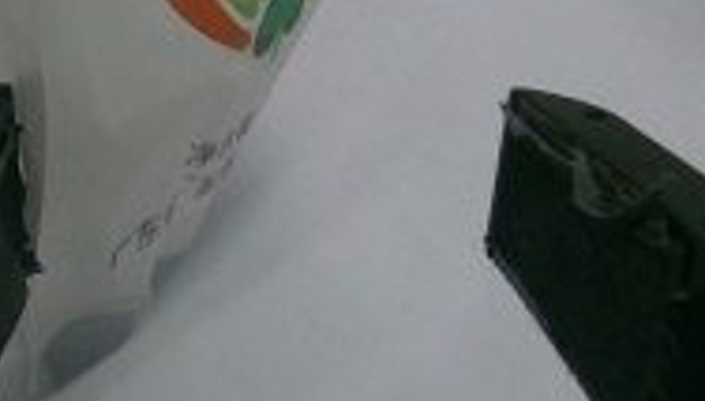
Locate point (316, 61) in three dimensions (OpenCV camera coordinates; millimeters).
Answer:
(-9, -33, 194)

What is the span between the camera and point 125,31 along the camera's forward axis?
9.7cm

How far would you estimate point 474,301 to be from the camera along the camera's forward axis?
0.173 meters

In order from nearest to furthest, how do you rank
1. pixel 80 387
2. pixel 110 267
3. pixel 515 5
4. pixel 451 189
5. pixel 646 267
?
pixel 646 267 < pixel 110 267 < pixel 80 387 < pixel 451 189 < pixel 515 5

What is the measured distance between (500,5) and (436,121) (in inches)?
2.16

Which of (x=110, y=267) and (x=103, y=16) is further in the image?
(x=110, y=267)

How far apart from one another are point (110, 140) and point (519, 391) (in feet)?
0.340

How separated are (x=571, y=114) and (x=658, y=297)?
0.026 meters

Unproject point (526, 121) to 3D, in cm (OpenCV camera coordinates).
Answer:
(2.0, -0.9, 10.1)

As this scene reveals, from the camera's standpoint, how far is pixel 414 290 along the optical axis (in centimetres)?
16.8

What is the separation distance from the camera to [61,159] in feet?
0.293

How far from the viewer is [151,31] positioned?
104 mm

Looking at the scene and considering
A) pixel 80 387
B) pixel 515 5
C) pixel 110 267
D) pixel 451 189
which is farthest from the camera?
pixel 515 5

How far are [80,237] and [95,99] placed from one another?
0.064 feet

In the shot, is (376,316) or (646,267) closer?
(646,267)

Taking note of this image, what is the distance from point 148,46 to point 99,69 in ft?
0.056

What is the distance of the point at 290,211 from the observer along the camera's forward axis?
0.546 ft

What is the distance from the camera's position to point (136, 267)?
11.3 centimetres

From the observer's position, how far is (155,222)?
0.110 m

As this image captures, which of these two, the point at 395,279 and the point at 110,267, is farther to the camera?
the point at 395,279

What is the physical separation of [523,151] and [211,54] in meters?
0.044

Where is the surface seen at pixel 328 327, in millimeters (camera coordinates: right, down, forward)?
(-5, 24, 155)

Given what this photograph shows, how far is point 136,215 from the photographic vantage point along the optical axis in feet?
0.334
